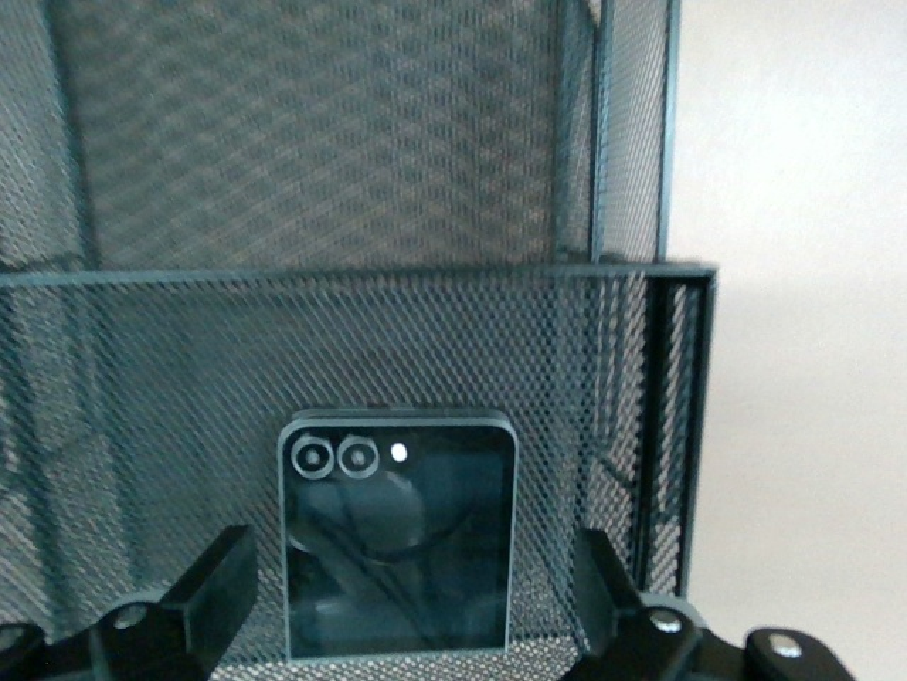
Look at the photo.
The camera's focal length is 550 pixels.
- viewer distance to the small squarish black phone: 173 millimeters
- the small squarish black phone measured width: 70 millimeters
